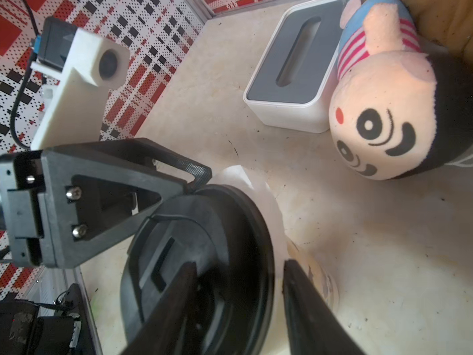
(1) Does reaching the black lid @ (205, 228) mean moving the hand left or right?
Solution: left
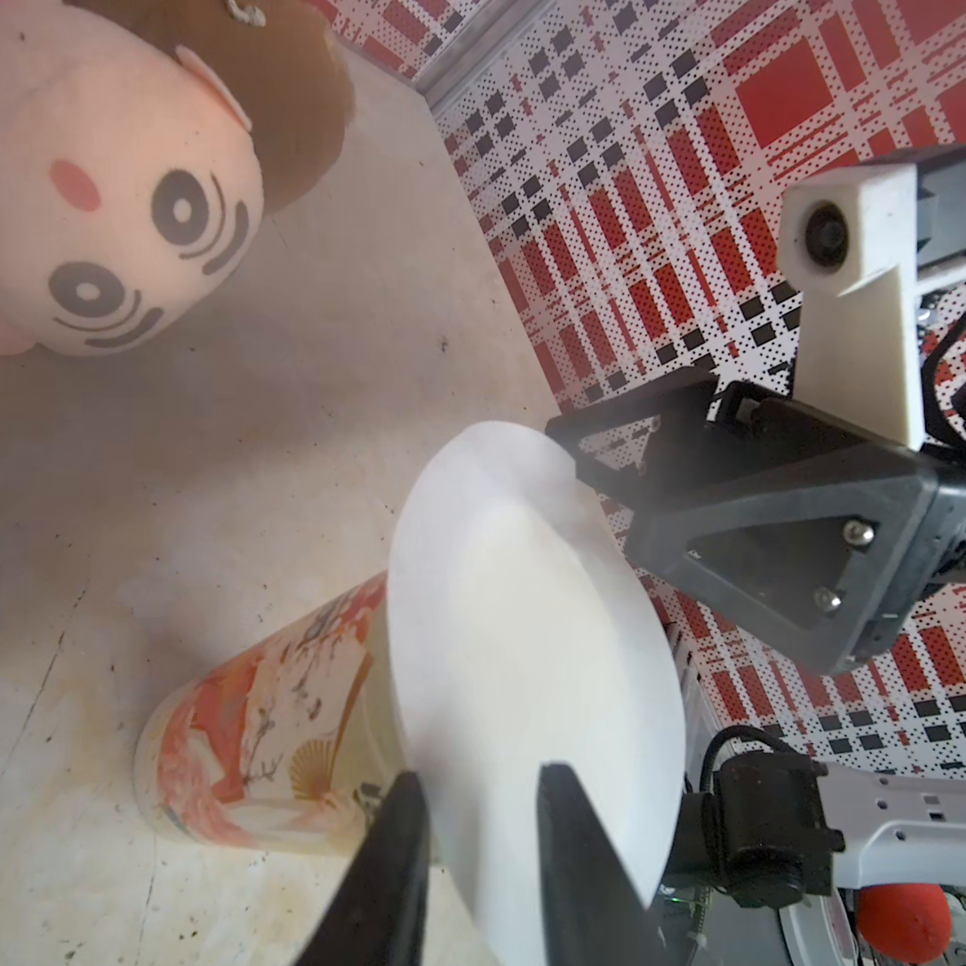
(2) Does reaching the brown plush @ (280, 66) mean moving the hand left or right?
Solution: left
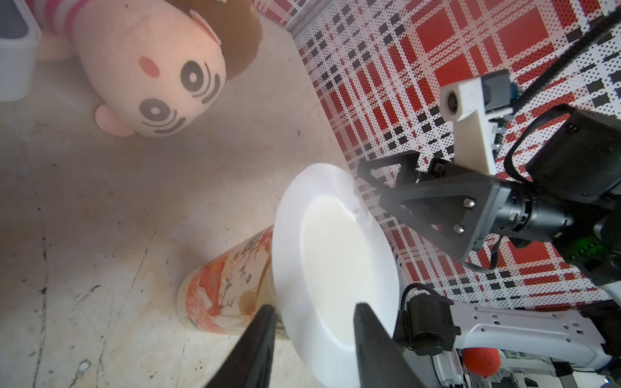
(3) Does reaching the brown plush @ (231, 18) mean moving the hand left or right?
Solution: left
